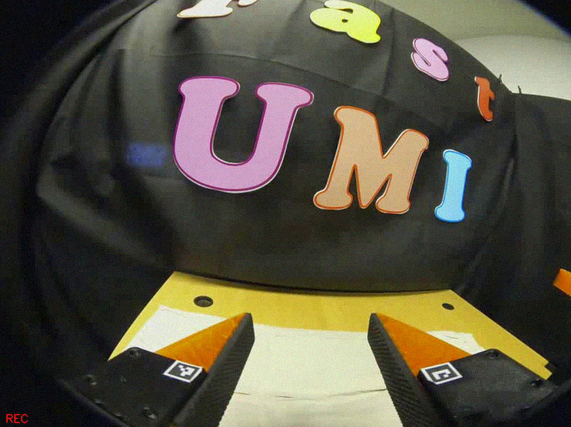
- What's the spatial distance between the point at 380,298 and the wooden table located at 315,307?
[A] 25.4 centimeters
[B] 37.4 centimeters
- [A] 25.4 centimeters
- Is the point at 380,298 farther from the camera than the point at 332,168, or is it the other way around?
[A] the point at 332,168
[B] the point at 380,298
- [B] the point at 380,298
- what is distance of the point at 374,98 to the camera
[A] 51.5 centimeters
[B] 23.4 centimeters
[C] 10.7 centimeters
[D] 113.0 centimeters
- [A] 51.5 centimeters
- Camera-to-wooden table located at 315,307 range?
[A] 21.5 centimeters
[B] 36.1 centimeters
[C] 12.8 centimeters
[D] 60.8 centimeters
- [D] 60.8 centimeters
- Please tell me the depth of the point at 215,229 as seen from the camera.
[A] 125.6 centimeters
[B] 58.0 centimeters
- [B] 58.0 centimeters
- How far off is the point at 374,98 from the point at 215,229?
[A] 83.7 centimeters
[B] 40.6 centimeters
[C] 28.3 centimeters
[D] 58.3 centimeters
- [D] 58.3 centimeters
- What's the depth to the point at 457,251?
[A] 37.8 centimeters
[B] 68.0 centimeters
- [B] 68.0 centimeters
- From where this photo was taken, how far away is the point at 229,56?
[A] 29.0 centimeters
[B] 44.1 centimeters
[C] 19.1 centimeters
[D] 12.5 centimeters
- [B] 44.1 centimeters
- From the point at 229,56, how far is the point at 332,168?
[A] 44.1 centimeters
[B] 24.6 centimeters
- [A] 44.1 centimeters
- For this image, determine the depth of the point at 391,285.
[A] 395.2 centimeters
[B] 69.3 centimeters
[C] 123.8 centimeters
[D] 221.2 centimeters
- [B] 69.3 centimeters
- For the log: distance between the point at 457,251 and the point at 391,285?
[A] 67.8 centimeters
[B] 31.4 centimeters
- [B] 31.4 centimeters
